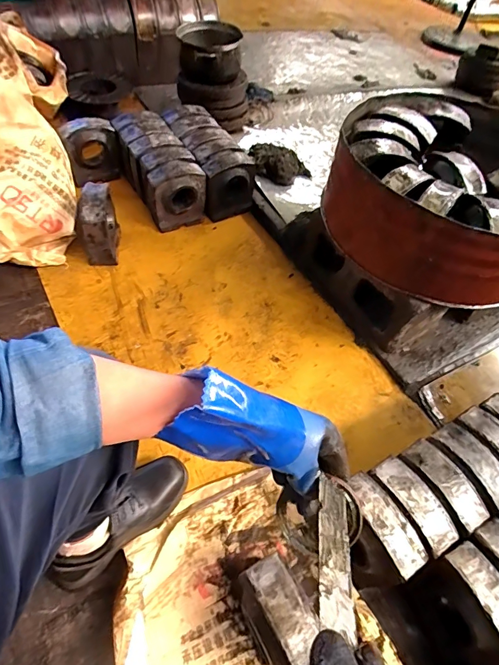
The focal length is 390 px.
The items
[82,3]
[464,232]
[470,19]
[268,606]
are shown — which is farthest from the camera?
[470,19]

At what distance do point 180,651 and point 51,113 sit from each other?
1586 mm

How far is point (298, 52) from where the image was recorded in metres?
1.778

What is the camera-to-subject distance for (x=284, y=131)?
144.7 cm

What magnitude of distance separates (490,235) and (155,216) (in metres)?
0.833

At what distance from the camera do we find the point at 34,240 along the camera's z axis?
1019 millimetres

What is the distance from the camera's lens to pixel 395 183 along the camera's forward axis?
2.432 ft

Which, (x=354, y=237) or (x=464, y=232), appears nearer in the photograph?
(x=464, y=232)

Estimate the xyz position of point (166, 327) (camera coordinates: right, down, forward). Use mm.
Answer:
(-205, -14, 969)

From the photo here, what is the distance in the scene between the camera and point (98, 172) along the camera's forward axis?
1.231 m

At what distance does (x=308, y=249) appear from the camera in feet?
3.437

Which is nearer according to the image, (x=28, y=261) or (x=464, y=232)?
(x=464, y=232)

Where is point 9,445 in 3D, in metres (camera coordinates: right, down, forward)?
(-0.180, 0.084, 0.294)

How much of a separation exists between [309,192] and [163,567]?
110.0cm

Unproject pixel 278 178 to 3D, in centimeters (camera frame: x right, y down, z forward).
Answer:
(9.4, -49.0, 124.8)

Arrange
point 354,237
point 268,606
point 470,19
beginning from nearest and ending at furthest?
point 268,606 < point 354,237 < point 470,19

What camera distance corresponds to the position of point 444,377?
950 mm

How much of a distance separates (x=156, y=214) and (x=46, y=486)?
884 millimetres

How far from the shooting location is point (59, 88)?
1307mm

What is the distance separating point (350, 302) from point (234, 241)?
0.390 metres

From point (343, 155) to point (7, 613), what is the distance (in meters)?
0.884

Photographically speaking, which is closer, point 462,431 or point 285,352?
point 462,431

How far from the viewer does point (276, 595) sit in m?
0.530
